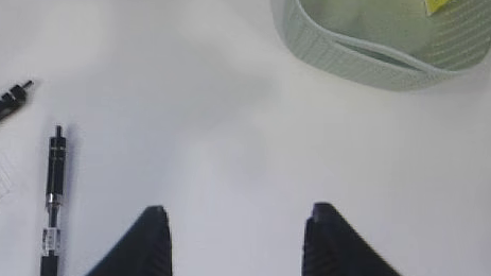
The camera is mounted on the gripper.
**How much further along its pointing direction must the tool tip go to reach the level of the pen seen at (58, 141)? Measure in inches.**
The along-axis distance from the fingertips to the pen seen at (58, 141) works out to 9.5 inches.

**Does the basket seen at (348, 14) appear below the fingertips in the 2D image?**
No.

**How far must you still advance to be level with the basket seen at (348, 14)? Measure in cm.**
Along the tool axis, the basket seen at (348, 14) sits beyond the tool tip by 34.3 centimetres.

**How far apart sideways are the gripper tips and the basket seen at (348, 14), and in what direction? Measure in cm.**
To line the gripper up with the basket seen at (348, 14), it needs to move 10.4 centimetres right.

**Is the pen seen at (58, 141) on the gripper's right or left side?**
To bring the tool in line with the pen seen at (58, 141), nudge it left.

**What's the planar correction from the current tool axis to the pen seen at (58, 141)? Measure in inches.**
The alignment correction needed for the pen seen at (58, 141) in the gripper frame is 4.9 inches left and 4.1 inches down.

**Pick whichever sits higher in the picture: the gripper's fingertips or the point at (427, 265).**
The gripper's fingertips are higher in the picture.

